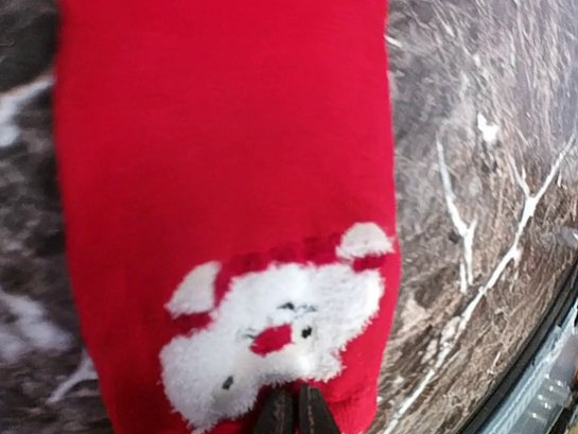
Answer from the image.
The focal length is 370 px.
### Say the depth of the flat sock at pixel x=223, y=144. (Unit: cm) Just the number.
6.8

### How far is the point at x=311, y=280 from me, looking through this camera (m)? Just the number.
0.082

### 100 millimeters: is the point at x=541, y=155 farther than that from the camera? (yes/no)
yes

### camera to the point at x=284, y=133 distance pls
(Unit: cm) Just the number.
7.4

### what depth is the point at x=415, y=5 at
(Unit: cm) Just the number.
9.7

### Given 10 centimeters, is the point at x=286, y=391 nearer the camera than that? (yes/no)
yes

